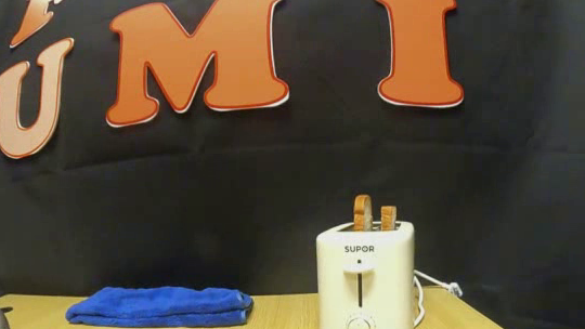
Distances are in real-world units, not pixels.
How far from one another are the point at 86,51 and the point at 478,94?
0.85m

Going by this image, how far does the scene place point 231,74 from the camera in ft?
2.14

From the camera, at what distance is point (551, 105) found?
0.55 metres

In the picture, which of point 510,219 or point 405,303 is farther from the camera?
point 510,219

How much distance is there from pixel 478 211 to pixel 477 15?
1.522 feet

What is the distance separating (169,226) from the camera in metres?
0.68

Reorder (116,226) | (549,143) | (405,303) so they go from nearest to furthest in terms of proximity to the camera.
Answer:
1. (405,303)
2. (549,143)
3. (116,226)

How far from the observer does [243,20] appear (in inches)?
25.47

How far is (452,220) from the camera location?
0.61 meters

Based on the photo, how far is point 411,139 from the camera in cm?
61.6

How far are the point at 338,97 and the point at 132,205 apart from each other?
0.48 metres

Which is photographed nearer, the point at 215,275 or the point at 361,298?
the point at 361,298

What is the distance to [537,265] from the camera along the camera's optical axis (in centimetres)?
52.3

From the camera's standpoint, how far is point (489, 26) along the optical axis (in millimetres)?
579

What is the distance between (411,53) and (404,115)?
0.457 ft

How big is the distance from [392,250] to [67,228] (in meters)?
0.73

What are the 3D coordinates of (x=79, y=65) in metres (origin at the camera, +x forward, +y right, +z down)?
(0.696, -0.498, -0.310)

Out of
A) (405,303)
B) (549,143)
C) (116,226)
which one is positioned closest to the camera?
(405,303)

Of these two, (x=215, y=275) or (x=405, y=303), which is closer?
(x=405, y=303)

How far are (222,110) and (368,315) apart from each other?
48.9cm

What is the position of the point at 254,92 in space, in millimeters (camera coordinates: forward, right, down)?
(650, -72, -159)

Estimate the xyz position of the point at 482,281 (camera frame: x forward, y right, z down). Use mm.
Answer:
(601, 396, 253)

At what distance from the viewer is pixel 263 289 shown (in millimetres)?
660
